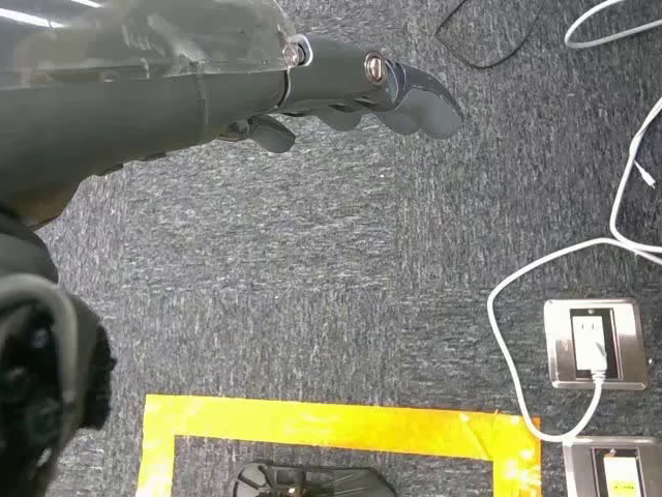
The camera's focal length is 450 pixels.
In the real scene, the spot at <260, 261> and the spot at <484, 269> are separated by 37.7 centimetres, point to point.
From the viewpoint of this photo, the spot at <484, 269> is 67.4 centimetres away.
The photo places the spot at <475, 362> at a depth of 65.3 centimetres.
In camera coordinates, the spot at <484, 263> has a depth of 67.6 centimetres.
